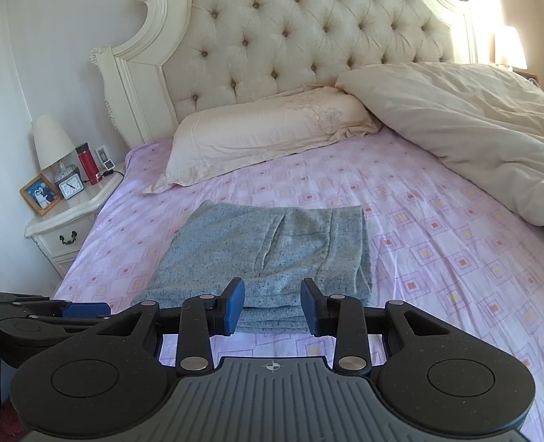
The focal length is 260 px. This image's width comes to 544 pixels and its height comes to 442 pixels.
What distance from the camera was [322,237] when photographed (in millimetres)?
317

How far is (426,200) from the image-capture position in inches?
15.31

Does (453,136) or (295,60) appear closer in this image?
(453,136)

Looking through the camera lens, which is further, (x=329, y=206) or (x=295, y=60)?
(x=295, y=60)

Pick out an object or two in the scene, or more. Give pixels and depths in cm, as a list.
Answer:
- white nightstand [66, 221]: 81.0 cm
- pants [271, 248]: 32.3 cm
- tufted headboard [293, 44]: 85.0 cm

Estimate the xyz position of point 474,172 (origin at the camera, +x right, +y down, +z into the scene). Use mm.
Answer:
(375, -90, 388)

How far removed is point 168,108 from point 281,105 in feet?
1.667

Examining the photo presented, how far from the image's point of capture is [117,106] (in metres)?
0.918

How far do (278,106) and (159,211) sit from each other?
458mm

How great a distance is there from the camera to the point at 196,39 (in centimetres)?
81.4

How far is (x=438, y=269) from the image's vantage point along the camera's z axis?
0.277 m

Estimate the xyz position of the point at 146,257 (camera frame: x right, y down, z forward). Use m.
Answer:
(-0.223, 0.064, 0.440)

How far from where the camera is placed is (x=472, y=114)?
460mm

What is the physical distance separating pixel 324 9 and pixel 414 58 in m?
0.430

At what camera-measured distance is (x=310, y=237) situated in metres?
0.323

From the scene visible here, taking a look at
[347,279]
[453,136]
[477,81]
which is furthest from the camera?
[477,81]

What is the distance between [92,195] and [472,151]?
3.721 feet

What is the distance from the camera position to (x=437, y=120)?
0.463m
